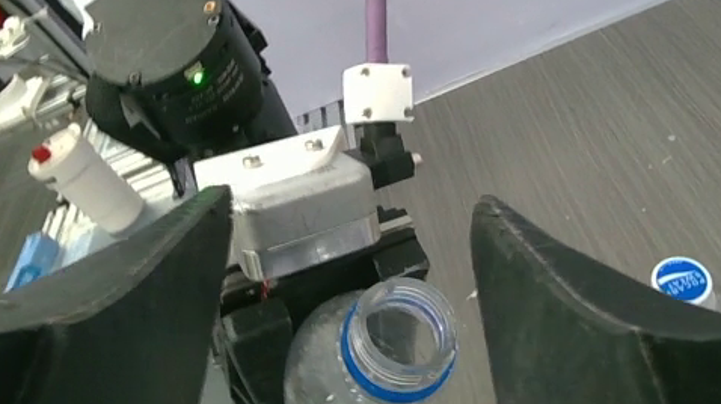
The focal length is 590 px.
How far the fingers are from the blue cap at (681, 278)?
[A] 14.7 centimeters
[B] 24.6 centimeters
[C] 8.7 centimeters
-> B
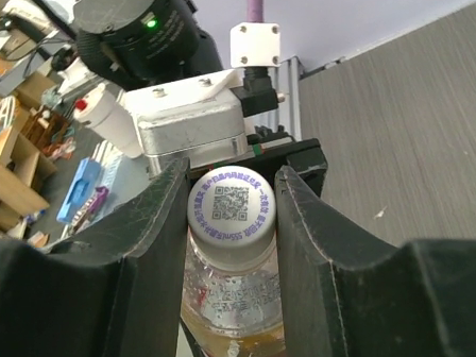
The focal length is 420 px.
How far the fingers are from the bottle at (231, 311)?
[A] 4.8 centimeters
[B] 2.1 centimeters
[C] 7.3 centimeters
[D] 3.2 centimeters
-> A
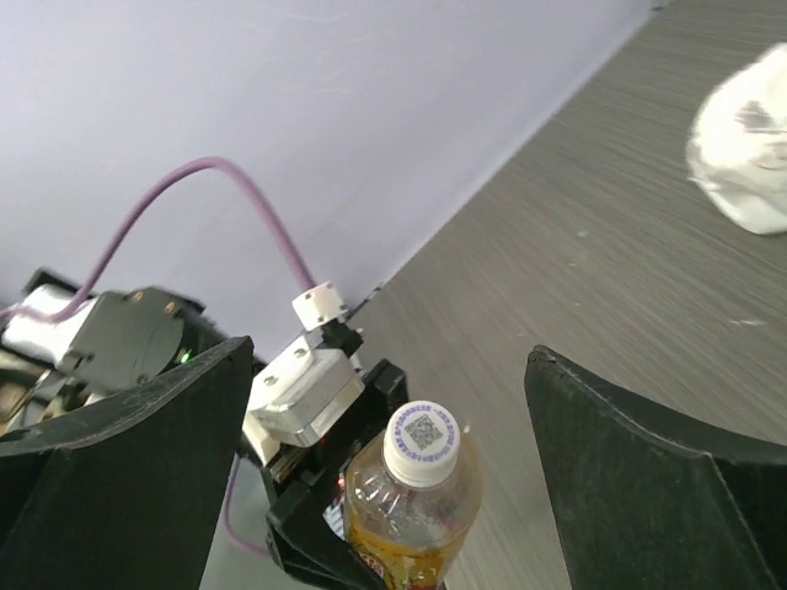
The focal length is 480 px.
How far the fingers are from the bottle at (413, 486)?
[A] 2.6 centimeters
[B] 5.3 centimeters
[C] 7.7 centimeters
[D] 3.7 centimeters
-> C
